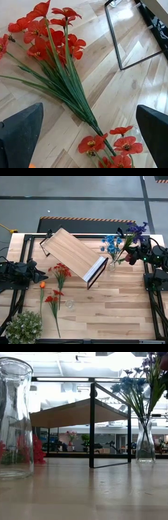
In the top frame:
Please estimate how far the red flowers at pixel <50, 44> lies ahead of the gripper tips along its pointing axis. 10.2 cm
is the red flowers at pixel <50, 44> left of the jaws yes
